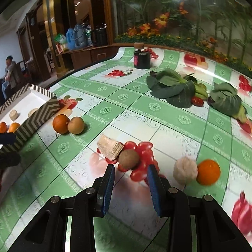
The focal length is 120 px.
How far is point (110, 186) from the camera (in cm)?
9.1
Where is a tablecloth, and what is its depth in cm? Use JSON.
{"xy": [108, 100], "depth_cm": 22.8}
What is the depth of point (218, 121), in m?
0.183
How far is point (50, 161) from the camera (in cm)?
14.7
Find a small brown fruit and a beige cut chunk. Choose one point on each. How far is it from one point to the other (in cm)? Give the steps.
Small brown fruit: pixel (129, 159), depth ≈ 12.5 cm
Beige cut chunk: pixel (110, 148), depth ≈ 13.0 cm
Difference across the image ≈ 2.3 cm
Depth difference = 13.0 − 12.5 = 0.5 cm
Distance = √(difference across the image² + depth difference²) = √(2.3² + 0.5²) = 2.4 cm
